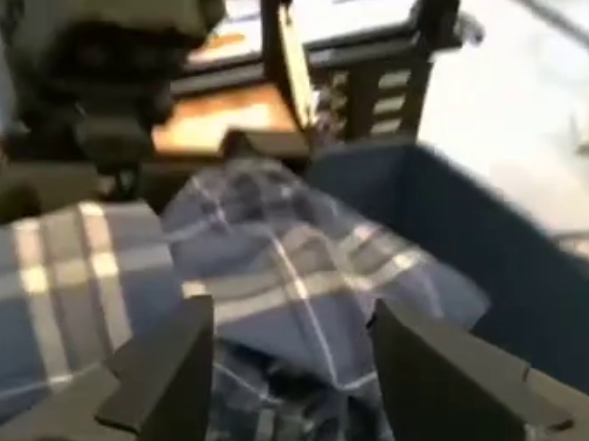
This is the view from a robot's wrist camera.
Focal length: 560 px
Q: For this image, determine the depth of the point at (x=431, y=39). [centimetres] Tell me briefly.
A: Approximately 85.2 centimetres.
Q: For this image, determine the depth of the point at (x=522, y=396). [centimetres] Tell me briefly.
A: Approximately 6.7 centimetres.
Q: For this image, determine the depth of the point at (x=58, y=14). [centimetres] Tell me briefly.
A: Approximately 15.6 centimetres.
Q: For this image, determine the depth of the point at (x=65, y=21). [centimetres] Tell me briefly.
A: Approximately 15.4 centimetres.
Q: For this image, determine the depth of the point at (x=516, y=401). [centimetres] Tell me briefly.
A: Approximately 6.6 centimetres.
